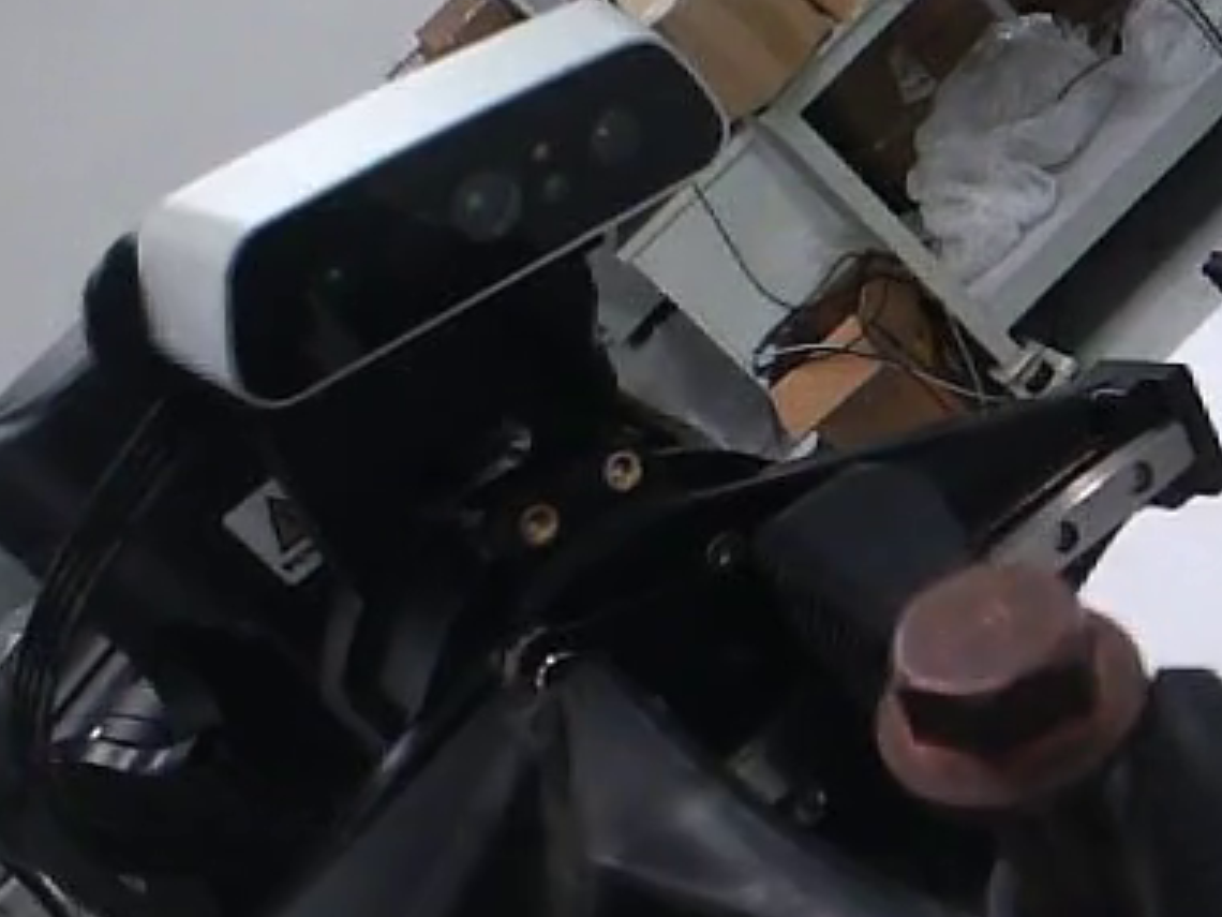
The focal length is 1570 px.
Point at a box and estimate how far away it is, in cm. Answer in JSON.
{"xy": [734, 17], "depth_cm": 208.2}
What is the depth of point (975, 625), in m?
0.107
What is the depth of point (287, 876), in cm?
23.9
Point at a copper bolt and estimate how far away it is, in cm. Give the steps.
Pixel: (1014, 693)
Edge pixels: (1011, 567), (1011, 809)
Span in the image = 809 - 567 = 242 px
Actual span ≈ 1.7 cm
Depth = focal length * actual span / span in the image = 1570 * 1.7 / 242 = 11.0 cm
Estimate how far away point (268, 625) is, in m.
0.238
